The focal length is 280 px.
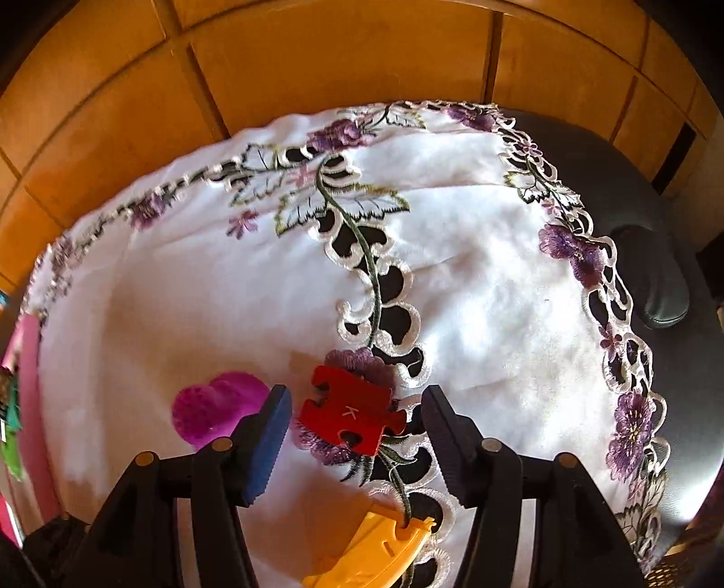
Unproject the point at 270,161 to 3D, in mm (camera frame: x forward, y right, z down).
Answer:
(213, -76, -138)

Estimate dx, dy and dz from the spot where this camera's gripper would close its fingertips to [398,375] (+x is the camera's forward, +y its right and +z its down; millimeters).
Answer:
(4, 20, -7)

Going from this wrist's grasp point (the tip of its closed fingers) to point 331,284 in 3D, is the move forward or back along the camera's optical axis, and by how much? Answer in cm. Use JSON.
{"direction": "forward", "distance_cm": 3.1}

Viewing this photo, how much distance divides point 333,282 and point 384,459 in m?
0.100

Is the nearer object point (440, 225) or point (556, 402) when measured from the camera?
point (556, 402)

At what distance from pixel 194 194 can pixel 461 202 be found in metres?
0.231

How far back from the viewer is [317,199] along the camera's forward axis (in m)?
0.187

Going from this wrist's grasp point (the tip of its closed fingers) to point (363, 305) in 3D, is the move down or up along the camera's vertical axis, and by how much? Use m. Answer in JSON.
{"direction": "up", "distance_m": 0.042}

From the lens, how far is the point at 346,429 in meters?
0.111

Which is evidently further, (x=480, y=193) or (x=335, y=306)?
(x=480, y=193)

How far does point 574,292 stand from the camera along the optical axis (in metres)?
0.142

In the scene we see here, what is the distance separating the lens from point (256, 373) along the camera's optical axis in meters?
0.144

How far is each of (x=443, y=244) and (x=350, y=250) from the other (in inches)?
2.29

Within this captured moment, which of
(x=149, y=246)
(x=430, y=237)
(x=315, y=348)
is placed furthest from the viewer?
(x=149, y=246)

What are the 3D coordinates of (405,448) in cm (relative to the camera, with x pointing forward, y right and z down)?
(11.9, 2.3, 6.2)

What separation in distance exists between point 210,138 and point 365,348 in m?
0.360

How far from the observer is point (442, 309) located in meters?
0.146

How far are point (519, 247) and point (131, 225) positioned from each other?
35.0cm

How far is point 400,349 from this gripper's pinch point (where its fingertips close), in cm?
3.1

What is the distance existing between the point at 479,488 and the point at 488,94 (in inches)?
18.02

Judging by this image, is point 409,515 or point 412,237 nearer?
point 409,515

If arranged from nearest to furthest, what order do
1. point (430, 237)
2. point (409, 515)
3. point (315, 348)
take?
point (409, 515), point (315, 348), point (430, 237)

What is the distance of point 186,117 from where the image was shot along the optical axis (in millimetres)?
242

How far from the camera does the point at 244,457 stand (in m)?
0.070

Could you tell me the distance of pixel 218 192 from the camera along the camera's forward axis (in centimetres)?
20.6

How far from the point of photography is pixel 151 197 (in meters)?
0.222

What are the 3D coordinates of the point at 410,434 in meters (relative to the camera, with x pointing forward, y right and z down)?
(0.122, 0.026, 0.056)
